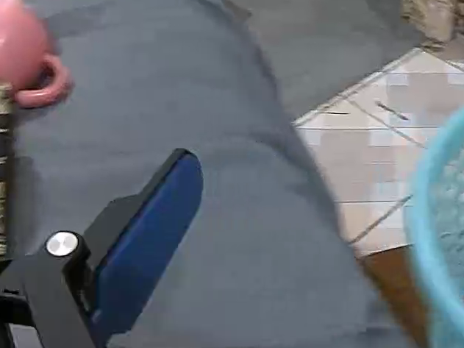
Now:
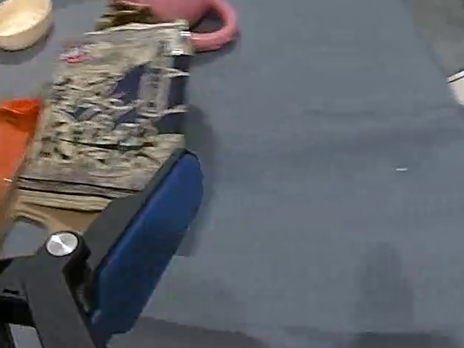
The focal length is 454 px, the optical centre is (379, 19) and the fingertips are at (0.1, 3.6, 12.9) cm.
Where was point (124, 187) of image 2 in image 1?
out of view
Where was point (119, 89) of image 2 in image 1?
out of view
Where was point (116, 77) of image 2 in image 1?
out of view
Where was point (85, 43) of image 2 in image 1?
out of view
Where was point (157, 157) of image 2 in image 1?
out of view
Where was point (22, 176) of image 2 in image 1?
out of view
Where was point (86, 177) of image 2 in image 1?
out of view
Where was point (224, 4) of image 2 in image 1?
[54, 59]
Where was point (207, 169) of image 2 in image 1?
[33, 210]
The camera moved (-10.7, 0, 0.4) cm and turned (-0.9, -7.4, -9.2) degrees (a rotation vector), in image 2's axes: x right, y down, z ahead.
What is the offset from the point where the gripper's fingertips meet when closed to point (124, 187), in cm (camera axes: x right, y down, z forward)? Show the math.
In image 1: out of view, so can't triangulate
Estimated depth ≈ 17.7 cm
Right of the camera ≈ -11.9 cm
Down from the camera ≈ 7.8 cm
Offset = (right, down, depth) − fingertips = (-11.9, 7.8, 17.7) − (0.1, 3.6, 12.9) = (-12.0, 4.2, 4.8) cm
Between the fingers? no
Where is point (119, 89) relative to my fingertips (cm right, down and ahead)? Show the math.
In image 1: out of view, so can't triangulate
Estimated depth ≈ 21.1 cm
Right of the camera ≈ -13.8 cm
Down from the camera ≈ 3.7 cm
Offset = (right, down, depth) − fingertips = (-13.8, 3.7, 21.1) − (0.1, 3.6, 12.9) = (-13.9, 0.1, 8.2) cm
Between the fingers? no
